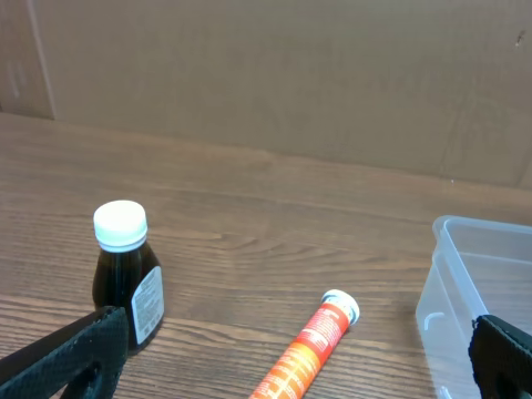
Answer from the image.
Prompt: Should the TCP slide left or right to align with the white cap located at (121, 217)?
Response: The white cap located at (121, 217) is positioned to the gripper's left.

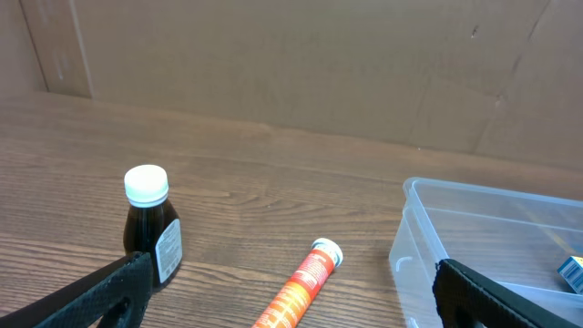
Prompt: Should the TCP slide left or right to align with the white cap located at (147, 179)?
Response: The white cap located at (147, 179) is positioned to the gripper's left.

